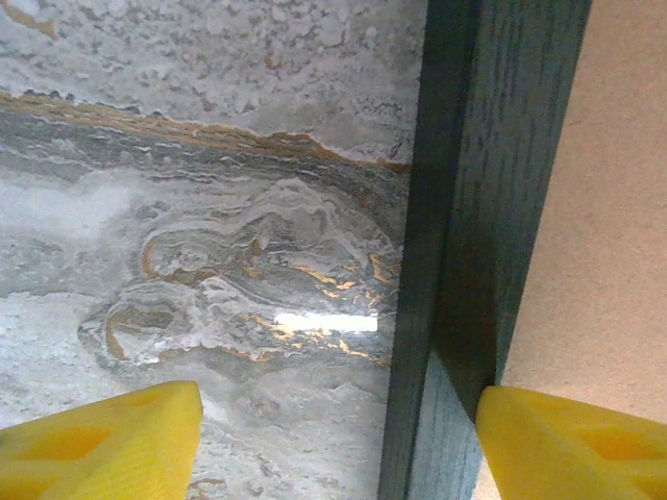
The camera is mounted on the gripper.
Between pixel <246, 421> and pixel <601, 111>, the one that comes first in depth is pixel <601, 111>.
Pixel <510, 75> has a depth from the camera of 70 millimeters.
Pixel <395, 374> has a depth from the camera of 111 millimeters.
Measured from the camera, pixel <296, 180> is 93 millimeters away.
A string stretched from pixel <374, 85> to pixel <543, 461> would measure 77 millimeters.
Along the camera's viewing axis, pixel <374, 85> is 86 millimeters out.
